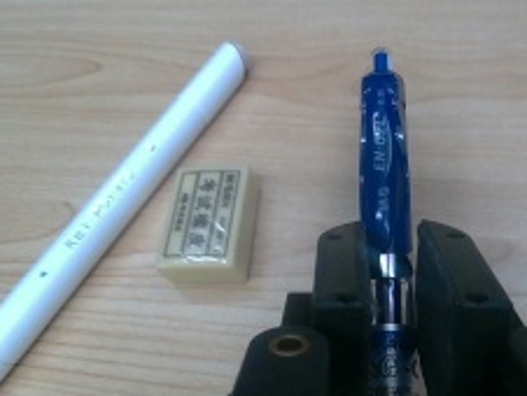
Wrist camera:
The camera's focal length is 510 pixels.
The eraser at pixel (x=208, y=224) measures 0.9 inches across.
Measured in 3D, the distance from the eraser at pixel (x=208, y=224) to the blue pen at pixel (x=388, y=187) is 2.2 inches.
